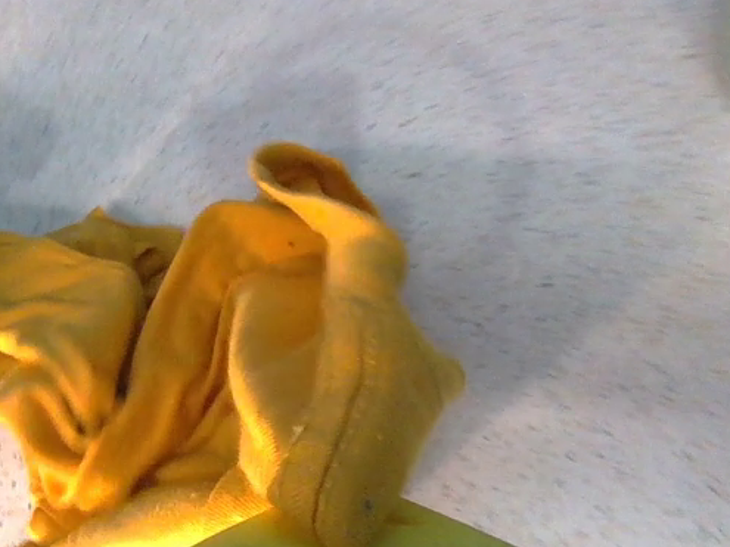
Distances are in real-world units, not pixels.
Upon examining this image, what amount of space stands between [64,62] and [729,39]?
0.45m

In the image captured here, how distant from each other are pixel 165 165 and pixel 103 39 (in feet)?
0.47

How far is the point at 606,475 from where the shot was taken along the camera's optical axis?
0.27 metres

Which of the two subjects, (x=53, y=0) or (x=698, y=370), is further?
(x=53, y=0)

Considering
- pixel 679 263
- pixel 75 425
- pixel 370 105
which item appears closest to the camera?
pixel 75 425

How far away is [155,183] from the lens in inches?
15.01

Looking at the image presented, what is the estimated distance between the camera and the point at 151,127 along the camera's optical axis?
40.2 cm

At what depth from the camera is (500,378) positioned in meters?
0.30

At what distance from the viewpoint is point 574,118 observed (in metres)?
0.36

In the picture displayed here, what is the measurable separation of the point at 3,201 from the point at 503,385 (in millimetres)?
356

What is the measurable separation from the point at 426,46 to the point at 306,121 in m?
0.10

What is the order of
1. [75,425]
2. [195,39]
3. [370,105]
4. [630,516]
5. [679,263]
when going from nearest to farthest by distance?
[75,425]
[630,516]
[679,263]
[370,105]
[195,39]

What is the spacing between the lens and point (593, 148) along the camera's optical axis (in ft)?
1.14

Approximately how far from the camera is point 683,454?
272mm

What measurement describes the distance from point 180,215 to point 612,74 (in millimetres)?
283

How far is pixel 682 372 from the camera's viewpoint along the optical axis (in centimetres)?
28.8

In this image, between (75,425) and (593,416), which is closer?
(75,425)

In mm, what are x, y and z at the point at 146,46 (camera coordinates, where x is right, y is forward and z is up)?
(-165, 436, 171)

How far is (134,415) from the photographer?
0.23m

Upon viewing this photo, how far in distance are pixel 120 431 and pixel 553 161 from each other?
0.899 ft

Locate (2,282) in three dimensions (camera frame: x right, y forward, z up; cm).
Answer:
(-17.3, 26.6, -0.4)

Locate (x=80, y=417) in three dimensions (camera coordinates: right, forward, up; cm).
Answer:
(-11.7, 22.9, -6.0)

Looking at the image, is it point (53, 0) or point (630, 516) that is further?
point (53, 0)
